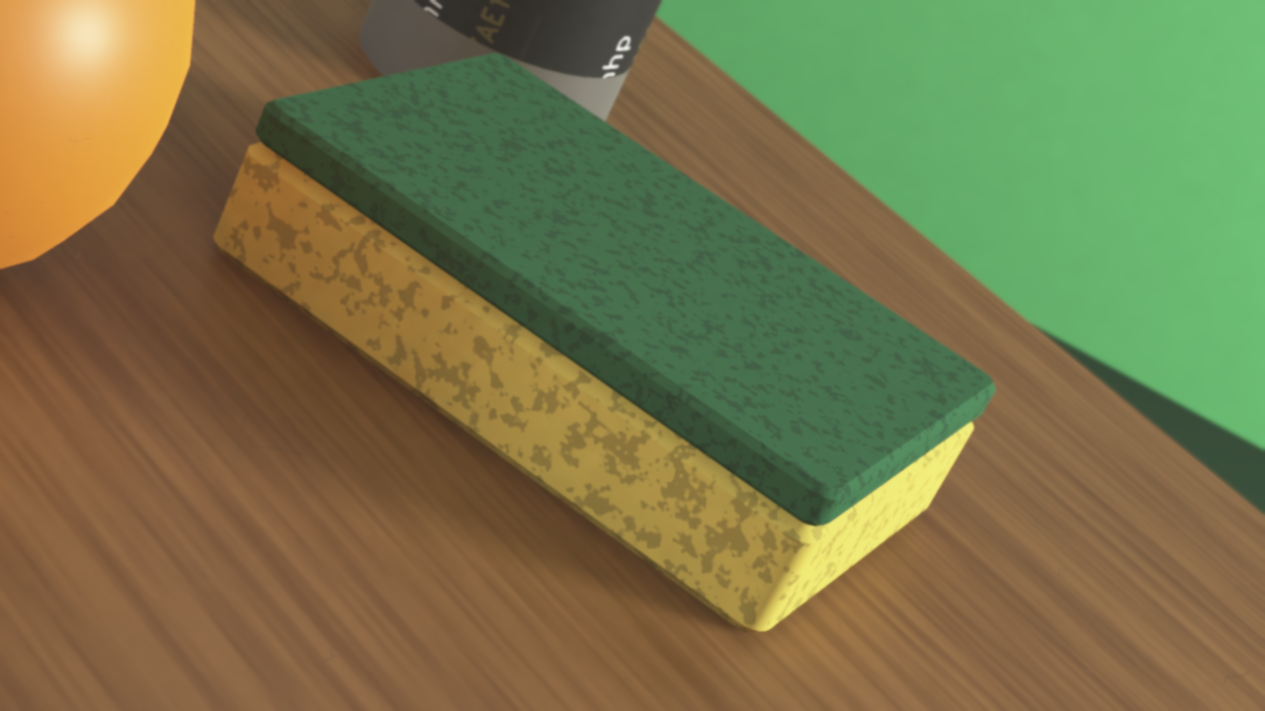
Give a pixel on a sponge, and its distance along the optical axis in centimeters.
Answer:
[605,326], 30.1 centimeters

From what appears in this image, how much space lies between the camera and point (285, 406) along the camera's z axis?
30.0cm

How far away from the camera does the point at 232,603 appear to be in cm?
26.0

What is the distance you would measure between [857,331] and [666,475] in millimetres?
49

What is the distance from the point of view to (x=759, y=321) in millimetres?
323

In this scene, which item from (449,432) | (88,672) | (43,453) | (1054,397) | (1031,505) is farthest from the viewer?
(1054,397)

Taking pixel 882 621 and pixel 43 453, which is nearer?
pixel 43 453

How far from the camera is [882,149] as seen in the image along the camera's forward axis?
1.26 metres

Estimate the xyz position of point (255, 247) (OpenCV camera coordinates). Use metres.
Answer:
(-0.052, -0.015, 0.322)

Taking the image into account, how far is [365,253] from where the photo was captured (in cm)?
31.3

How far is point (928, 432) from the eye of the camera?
317 mm

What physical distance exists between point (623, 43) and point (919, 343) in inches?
3.69

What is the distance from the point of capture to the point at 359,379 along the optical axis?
0.31 metres

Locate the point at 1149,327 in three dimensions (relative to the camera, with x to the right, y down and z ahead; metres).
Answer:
(0.278, -0.015, 1.249)

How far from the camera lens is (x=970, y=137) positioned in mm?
1240

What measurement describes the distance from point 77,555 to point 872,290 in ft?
0.64

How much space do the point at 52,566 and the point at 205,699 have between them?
0.02 meters

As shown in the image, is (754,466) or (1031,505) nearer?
(754,466)
